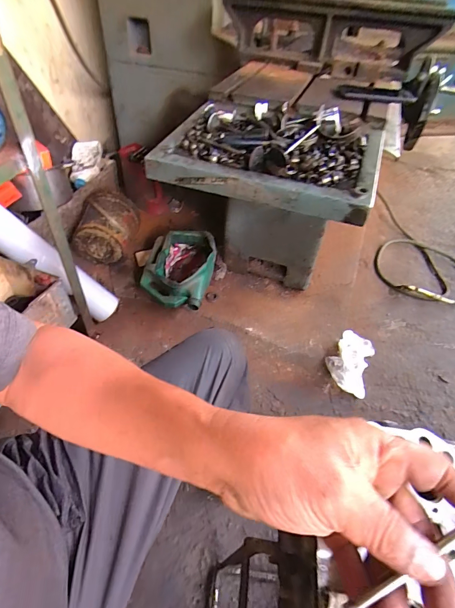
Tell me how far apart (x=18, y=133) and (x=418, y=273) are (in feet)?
4.69

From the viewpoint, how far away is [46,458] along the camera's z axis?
0.38 meters

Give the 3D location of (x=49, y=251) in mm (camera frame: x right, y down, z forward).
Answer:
(-504, -148, 940)

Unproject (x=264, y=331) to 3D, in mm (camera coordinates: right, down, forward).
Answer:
(121, 90, 1098)

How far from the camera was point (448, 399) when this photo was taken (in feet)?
3.37

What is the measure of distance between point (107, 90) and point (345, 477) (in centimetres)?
170.4

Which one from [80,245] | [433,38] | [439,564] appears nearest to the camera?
[439,564]

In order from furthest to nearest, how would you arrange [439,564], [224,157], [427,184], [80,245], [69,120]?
[427,184], [69,120], [80,245], [224,157], [439,564]

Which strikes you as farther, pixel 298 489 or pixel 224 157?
pixel 224 157

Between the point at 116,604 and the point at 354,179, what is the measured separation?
675mm

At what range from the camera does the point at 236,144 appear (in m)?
0.63

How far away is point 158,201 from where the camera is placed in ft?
4.74

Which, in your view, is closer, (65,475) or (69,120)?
(65,475)

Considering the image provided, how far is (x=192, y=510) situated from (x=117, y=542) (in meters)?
0.46

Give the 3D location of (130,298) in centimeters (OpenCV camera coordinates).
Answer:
(-34.0, -1.7, 116.5)

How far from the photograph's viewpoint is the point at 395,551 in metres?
0.16

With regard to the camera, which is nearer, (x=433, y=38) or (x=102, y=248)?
(x=433, y=38)

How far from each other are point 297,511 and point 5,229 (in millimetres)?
987

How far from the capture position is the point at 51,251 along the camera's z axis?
945 mm

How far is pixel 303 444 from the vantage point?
0.571 feet

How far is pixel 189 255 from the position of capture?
1.23 meters

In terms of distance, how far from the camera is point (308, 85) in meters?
0.91

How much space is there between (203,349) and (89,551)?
0.919 feet
